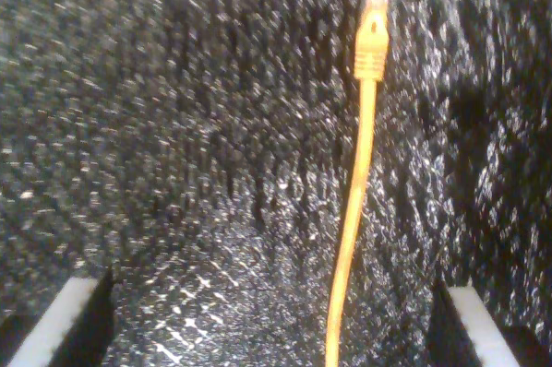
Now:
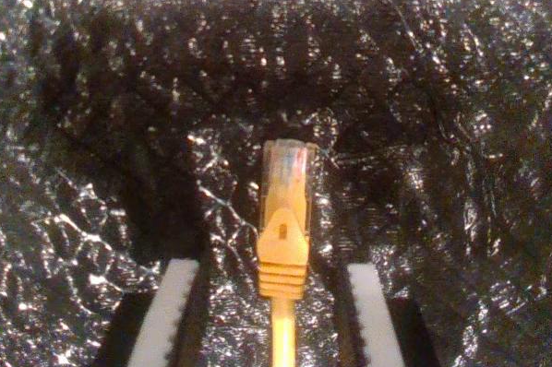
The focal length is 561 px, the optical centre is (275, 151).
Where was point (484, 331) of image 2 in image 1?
[502, 148]
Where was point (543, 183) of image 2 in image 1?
[537, 29]
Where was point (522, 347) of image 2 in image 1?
[531, 168]
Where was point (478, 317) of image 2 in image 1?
[497, 135]
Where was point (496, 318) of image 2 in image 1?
[510, 138]
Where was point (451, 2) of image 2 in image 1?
out of view
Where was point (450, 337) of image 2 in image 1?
[478, 149]
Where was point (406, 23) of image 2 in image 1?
out of view
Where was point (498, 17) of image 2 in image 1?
out of view
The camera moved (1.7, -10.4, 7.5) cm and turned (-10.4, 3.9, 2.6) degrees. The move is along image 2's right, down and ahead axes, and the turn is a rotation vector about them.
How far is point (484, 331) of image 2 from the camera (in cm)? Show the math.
Same point in image 1: (502, 148)
Lens distortion: small
With the camera's turn undone = (502, 148) rotated by (10.4, -3.9, -2.6) degrees = (460, 37)
Shift in y = 37 - 331 = -294 px
Pixels from centre = 37 - 151 = -114 px
Depth = (focal length · move down - pixels from centre · move ahead) / shift = (561 · (-10.4) - (-114) · 7.5) / (-294) = (-5834.4 - (-855)) / (-294) = -4979.4 / (-294) = 16.9 cm
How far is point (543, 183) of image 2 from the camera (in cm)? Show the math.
Same point in image 1: (537, 29)
Lens distortion: small
With the camera's turn undone = (537, 29) rotated by (10.4, -3.9, -2.6) degrees = (498, -89)
Shift in y = -89 - 183 = -272 px
Pixels from centre = -89 - 151 = -240 px
Depth = (focal length · move down - pixels from centre · move ahead) / shift = (561 · (-10.4) - (-240) · 7.5) / (-272) = (-5834.4 - (-1800)) / (-272) = -4034.4 / (-272) = 14.8 cm
